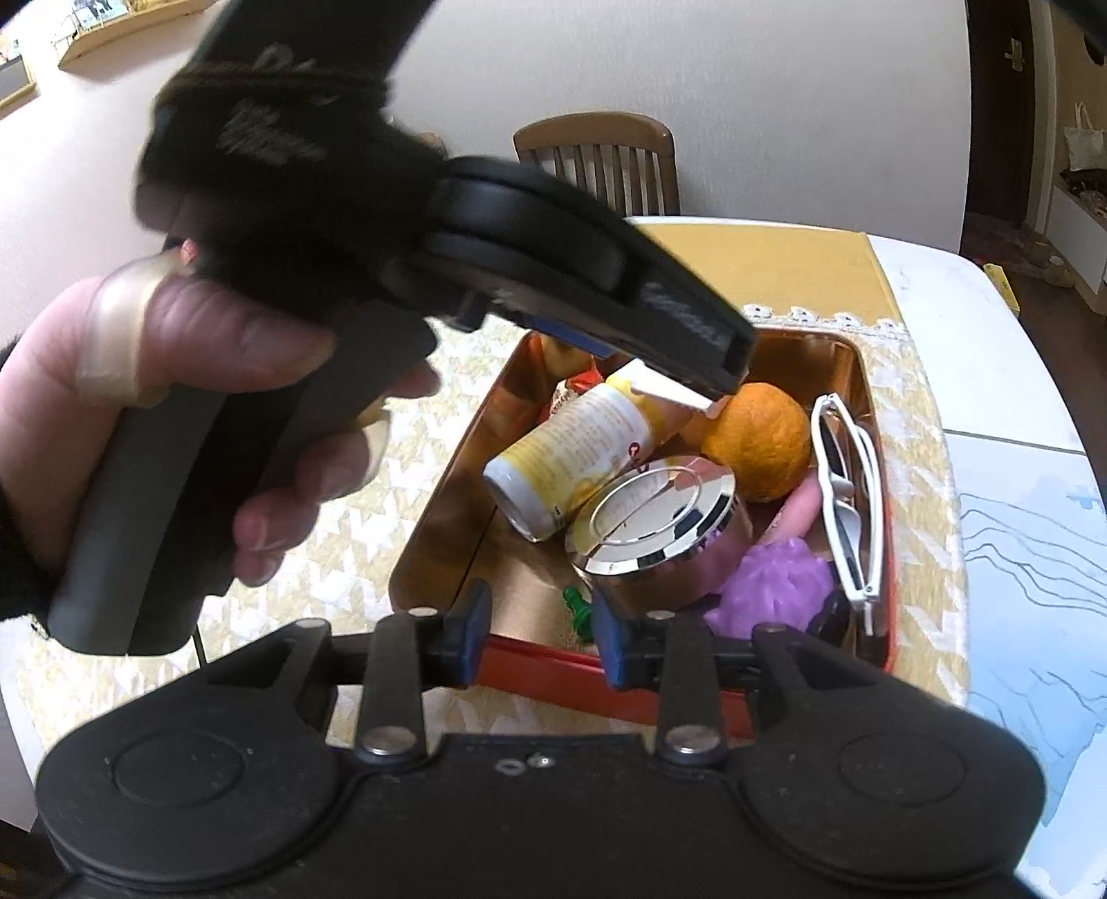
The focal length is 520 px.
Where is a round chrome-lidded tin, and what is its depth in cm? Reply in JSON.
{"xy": [666, 532], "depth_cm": 18.7}
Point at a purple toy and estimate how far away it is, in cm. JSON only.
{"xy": [782, 581], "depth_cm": 16.1}
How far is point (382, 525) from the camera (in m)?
0.300
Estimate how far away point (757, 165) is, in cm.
93.1
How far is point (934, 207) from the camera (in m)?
0.804
